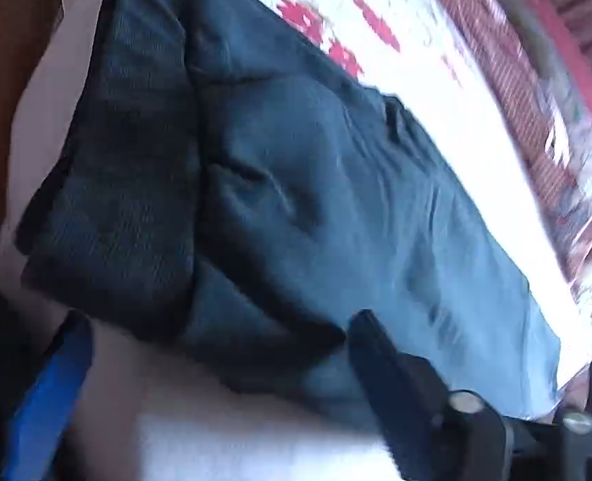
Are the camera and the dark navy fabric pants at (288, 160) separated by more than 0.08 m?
Yes.

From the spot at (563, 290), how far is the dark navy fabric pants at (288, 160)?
0.933 m.

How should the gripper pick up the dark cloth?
Pinch an edge or fold and lift gently.

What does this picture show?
It shows a dark blue-grey piece of clothing spread unevenly over white fabric with some red patterning, with patterned cloth at the upper right and parts of a gripper along the bottom.

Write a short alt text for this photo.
A dark garment lies crumpled on a pale surface, with gripper parts at the edge of the view.

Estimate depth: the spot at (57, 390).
0.079 m.

